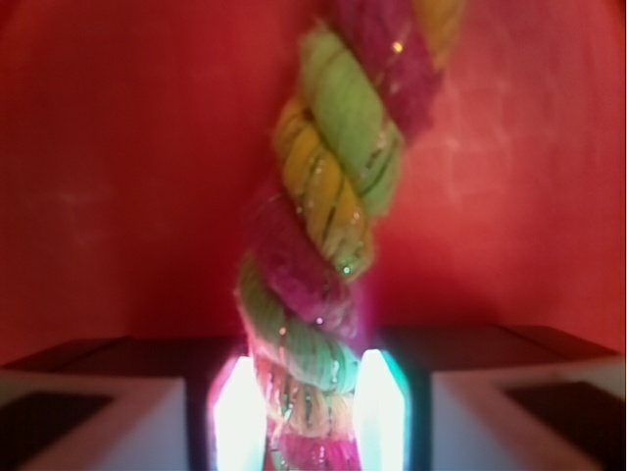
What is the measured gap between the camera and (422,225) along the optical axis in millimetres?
64

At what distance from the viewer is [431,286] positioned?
0.067 metres

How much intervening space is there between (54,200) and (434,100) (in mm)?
79

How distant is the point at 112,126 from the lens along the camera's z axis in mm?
61

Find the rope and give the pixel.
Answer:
[333, 187]

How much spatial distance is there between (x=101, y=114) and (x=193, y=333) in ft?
0.161

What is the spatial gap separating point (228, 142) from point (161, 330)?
0.044 meters

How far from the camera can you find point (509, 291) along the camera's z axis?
0.068 m

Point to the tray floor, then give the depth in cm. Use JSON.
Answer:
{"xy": [118, 176], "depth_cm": 6.4}

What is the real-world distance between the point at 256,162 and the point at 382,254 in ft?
0.101

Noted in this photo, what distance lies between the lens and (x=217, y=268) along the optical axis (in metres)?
0.068

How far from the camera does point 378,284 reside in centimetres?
6.6

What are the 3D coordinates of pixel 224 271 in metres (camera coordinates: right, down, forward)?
(-0.015, 0.007, 0.068)

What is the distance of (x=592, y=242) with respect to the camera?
6.6 centimetres

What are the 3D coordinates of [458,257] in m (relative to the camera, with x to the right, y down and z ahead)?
(0.033, 0.004, 0.066)

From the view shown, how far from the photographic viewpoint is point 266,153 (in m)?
0.062
